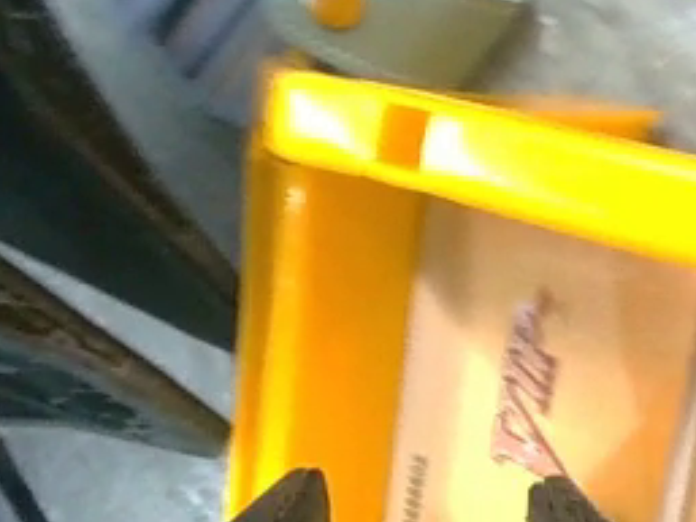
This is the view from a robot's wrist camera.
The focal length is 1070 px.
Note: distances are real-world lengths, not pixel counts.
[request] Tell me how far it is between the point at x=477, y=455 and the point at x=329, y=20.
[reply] 7.8 cm
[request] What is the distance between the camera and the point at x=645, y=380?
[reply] 16.6 cm
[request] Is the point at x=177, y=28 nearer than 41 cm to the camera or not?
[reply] yes
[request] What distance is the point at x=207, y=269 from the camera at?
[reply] 19.5 cm
